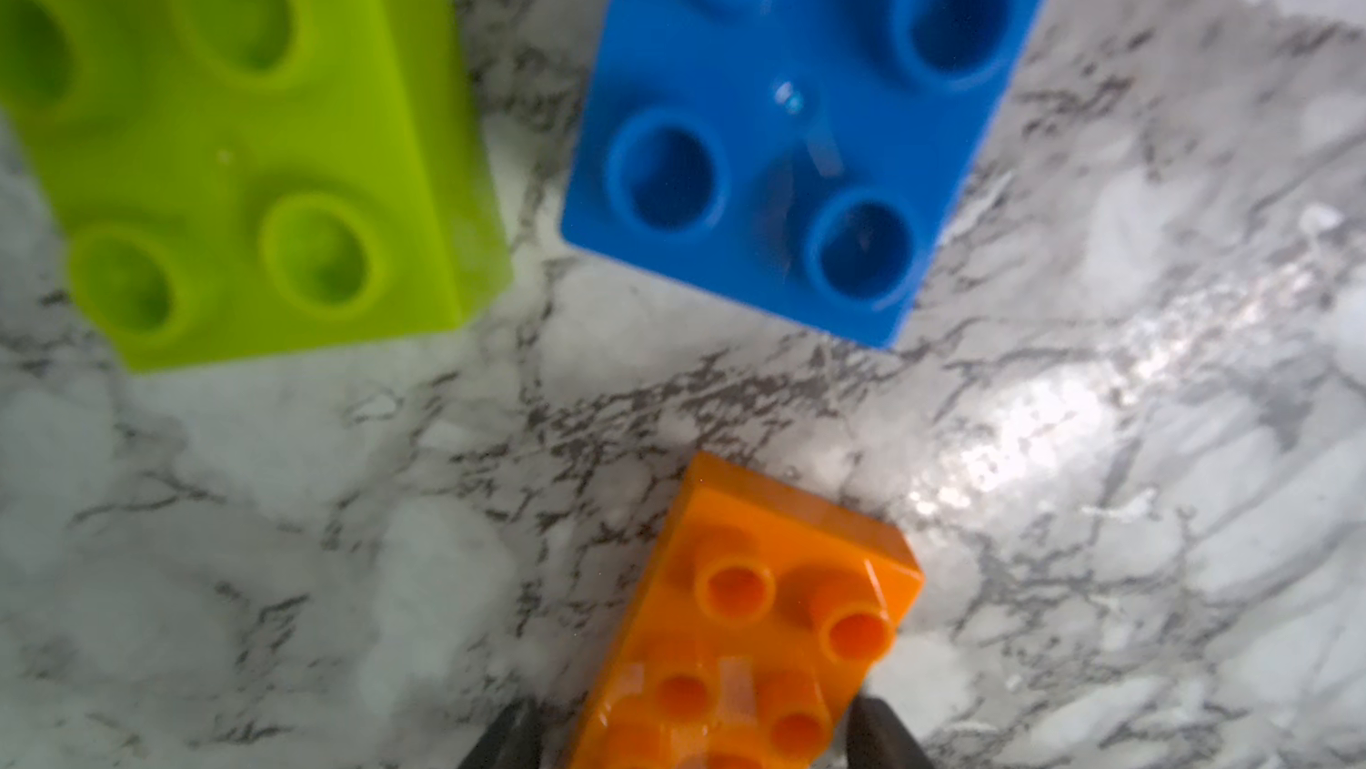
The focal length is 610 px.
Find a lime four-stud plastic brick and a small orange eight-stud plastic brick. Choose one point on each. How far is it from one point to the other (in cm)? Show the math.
Lime four-stud plastic brick: at (235, 119), depth ≈ 4.9 cm
Small orange eight-stud plastic brick: at (776, 581), depth ≈ 7.2 cm
Gap in the image plane ≈ 6.3 cm
Depth gap = 7.2 − 4.9 = 2.3 cm
Distance = √(gap in the image plane² + depth gap²) = √(6.3² + 2.3²) = 6.7 cm
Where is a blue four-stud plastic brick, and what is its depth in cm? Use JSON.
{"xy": [796, 82], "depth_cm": 5.1}
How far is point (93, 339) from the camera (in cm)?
6.8
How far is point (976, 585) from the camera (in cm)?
8.4
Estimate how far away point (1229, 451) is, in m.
0.079
